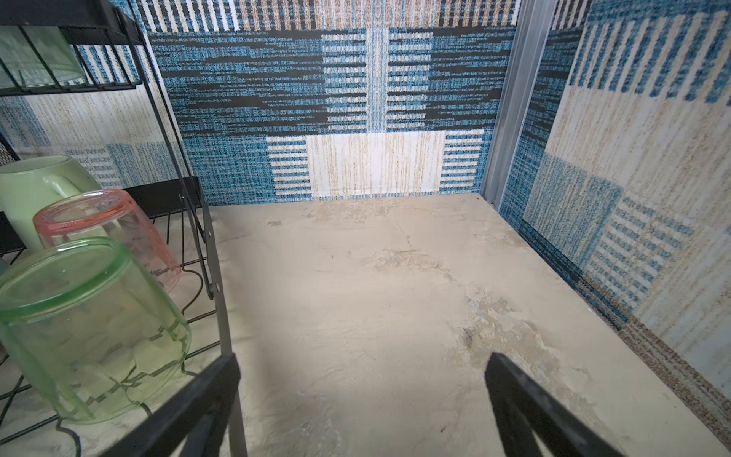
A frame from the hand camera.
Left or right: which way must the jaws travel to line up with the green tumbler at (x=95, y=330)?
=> Left, judging by the image.
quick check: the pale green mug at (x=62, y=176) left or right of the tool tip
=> I'd say left.
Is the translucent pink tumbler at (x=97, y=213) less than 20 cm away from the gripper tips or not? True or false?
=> False
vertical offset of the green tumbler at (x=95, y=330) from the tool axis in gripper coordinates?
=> Shift 33 mm down.
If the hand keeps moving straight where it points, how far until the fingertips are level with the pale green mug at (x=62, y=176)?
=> Around 205 mm forward.
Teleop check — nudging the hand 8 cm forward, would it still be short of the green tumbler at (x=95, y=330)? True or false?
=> False
